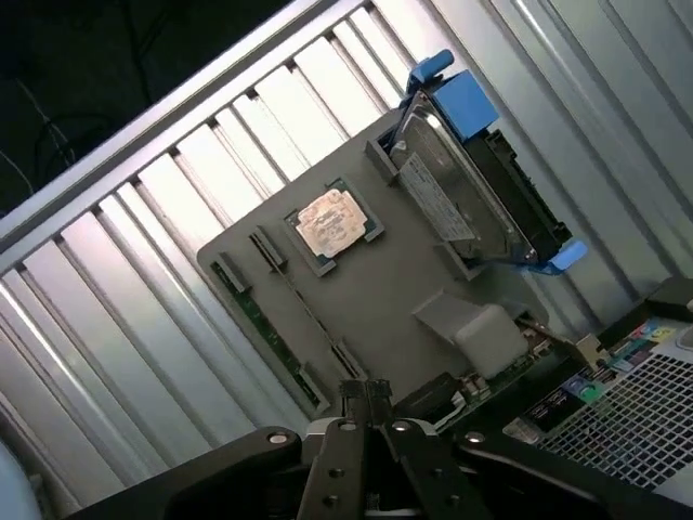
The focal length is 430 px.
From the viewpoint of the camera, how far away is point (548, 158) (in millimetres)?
352

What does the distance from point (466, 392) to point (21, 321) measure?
1.181 ft

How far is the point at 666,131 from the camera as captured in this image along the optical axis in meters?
0.353

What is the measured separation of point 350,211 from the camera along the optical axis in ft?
1.082

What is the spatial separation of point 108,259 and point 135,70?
1.017m

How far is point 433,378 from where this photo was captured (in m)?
0.348

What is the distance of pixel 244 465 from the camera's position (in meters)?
0.089

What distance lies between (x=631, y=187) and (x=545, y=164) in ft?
0.252

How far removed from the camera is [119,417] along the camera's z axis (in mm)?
354

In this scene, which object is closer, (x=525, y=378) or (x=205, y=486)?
(x=205, y=486)

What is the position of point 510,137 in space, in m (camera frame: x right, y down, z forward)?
(0.137, -0.106, 0.351)

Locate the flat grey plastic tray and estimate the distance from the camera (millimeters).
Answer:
(402, 271), 345 millimeters

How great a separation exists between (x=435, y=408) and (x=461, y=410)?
1.7cm

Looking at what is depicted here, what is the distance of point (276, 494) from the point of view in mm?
96

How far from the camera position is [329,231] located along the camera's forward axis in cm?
33.0

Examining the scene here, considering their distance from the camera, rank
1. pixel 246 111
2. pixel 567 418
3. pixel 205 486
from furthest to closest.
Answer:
pixel 246 111, pixel 567 418, pixel 205 486

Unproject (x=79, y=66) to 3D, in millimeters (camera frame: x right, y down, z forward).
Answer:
(-730, -546, 1157)

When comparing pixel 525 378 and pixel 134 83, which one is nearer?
pixel 525 378
